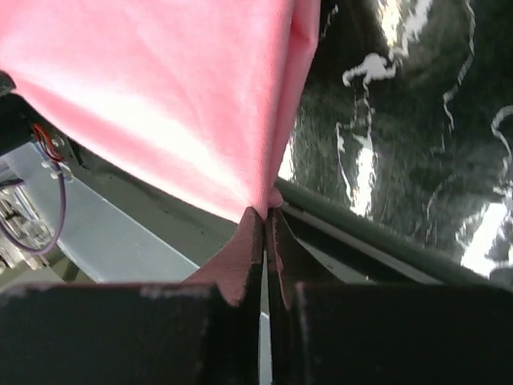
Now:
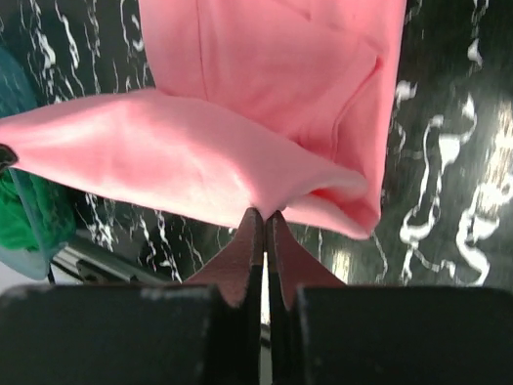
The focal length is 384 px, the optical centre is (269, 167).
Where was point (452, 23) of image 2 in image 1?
out of view
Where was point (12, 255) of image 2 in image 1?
out of view
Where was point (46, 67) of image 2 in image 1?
out of view
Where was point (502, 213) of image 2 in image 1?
out of view
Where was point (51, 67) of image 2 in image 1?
out of view
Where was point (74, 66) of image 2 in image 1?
out of view
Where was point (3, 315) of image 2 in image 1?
on the gripper
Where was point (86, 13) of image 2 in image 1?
out of view
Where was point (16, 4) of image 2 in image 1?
out of view
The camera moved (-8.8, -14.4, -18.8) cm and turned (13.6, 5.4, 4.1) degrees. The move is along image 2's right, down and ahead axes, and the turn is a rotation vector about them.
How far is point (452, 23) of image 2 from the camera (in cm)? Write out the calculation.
In image 1: out of view, so can't triangulate
Estimated depth ≈ 22.1 cm
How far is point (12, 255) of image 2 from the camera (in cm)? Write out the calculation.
In image 1: out of view, so can't triangulate
Estimated depth ≈ 58.6 cm
